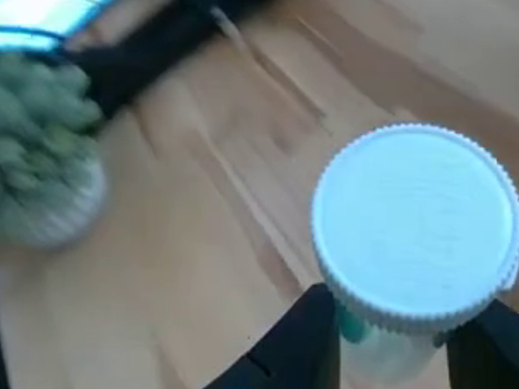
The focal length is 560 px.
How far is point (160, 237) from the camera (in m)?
0.430
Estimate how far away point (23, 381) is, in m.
0.414
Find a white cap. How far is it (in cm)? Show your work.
Location: (418, 209)
Edges: (417, 124), (417, 333)
Size in pixels = 333 - 124 = 209 px
True size ≈ 2.7 cm
Distance from the camera = focal length × true size / size in pixels = 560 × 2.7 / 209 = 7.2 cm
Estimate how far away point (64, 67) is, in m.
0.455
